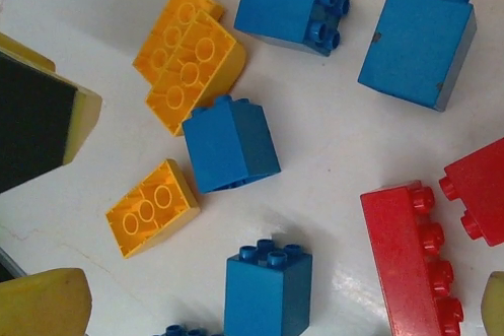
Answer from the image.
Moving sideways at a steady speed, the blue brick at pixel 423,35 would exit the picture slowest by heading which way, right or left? Left.
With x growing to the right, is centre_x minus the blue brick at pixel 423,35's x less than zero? Yes.
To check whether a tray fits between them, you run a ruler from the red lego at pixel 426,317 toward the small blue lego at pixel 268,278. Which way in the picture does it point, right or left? Left.
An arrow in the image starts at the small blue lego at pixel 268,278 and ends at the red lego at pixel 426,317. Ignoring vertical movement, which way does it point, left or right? Right.
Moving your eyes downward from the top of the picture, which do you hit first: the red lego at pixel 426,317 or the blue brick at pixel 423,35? The blue brick.
